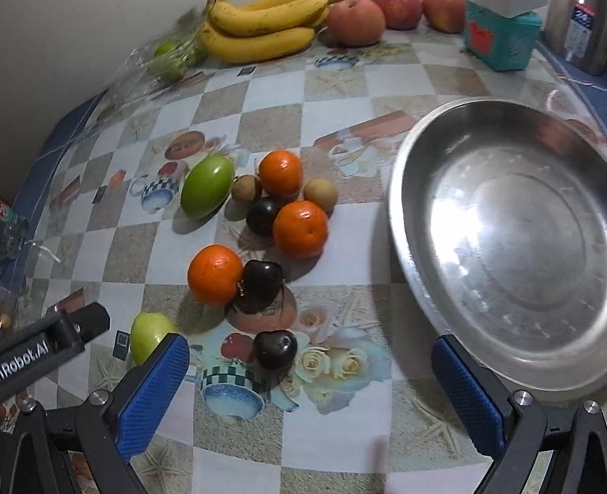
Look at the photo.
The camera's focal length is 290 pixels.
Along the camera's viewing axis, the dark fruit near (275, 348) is 6.3 inches out.
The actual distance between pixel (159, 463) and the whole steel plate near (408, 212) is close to 10.2 inches.
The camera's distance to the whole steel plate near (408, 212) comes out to 6.7 inches.
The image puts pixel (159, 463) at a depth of 6.1 inches.
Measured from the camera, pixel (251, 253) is 8.3 inches away.
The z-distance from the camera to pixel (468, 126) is 7.7 inches.
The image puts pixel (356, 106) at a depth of 9.8 inches.
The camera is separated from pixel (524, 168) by 7.3 inches.
